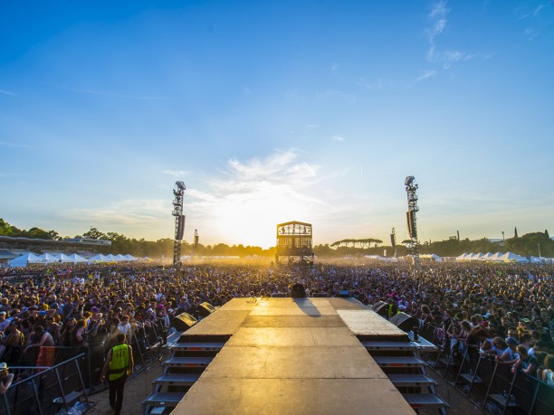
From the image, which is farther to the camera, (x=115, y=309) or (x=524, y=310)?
(x=524, y=310)

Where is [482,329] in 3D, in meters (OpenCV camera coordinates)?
(5.92, 3.53, 8.28)

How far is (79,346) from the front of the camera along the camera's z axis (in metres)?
7.89

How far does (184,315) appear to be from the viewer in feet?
32.4

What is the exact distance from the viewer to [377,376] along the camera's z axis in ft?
15.0

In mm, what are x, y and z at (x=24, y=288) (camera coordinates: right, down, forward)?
(-17712, 5769, 20115)

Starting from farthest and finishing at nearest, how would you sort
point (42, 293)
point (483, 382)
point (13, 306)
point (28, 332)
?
1. point (42, 293)
2. point (13, 306)
3. point (28, 332)
4. point (483, 382)

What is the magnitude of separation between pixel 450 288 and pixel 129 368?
2215cm

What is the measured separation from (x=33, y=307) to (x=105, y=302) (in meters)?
2.79

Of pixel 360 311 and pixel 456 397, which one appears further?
pixel 360 311

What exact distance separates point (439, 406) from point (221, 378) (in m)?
4.16

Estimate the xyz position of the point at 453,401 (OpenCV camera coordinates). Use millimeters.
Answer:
(4559, 5033, 7410)

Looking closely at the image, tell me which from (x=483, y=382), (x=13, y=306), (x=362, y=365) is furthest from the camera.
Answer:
(x=13, y=306)

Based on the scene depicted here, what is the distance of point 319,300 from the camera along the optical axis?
11.9 meters

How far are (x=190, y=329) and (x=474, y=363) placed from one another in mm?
7910

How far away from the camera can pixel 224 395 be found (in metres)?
4.05

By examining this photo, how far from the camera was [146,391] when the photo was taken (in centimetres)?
806

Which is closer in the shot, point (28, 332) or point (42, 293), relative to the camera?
point (28, 332)

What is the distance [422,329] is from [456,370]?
2362mm

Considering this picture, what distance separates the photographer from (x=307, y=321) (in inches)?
325

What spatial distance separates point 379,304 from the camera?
37.9 ft

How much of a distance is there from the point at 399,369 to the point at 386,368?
292 millimetres

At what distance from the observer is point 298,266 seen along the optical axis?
5680cm
